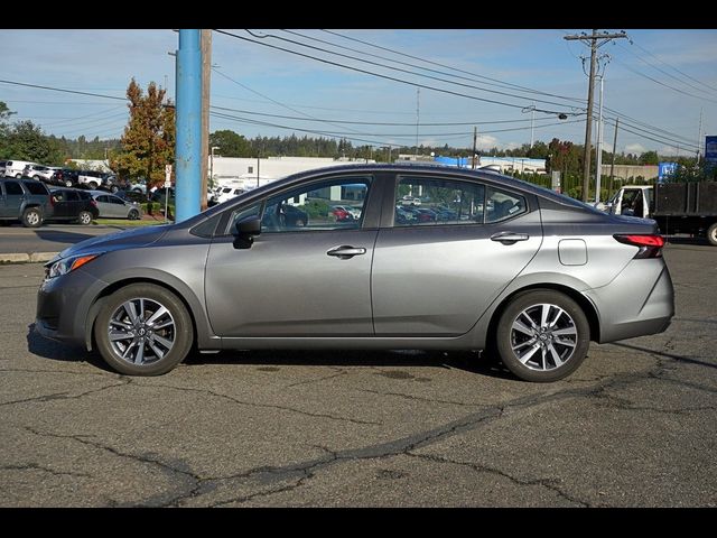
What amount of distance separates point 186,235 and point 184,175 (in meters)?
9.47

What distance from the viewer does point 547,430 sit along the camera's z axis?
206 inches

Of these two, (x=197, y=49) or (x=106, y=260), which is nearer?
(x=106, y=260)

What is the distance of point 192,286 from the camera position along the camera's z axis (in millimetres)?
6371

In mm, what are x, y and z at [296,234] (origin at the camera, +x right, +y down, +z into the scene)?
(-497, -273, 6473)

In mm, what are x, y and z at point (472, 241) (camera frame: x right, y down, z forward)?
(900, -217, 6406)

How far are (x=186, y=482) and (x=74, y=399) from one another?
1935 mm

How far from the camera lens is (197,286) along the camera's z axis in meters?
6.37

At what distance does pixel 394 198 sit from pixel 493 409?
1.89 metres

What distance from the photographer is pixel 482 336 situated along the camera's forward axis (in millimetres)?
6449

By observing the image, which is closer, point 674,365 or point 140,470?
point 140,470

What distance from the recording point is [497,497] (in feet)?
13.5

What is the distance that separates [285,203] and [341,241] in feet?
1.91

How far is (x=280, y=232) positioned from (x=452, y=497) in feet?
9.85

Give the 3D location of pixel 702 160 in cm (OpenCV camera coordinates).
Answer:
(1844, -579, 4331)

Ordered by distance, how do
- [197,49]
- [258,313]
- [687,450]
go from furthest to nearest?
1. [197,49]
2. [258,313]
3. [687,450]

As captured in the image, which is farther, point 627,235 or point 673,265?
point 673,265

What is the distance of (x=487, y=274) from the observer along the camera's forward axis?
636cm

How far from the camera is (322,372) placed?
6.75 metres

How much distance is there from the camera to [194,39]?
601 inches

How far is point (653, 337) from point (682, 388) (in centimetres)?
234

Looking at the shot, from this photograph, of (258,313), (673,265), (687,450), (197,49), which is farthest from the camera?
(673,265)

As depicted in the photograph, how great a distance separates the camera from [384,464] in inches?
180
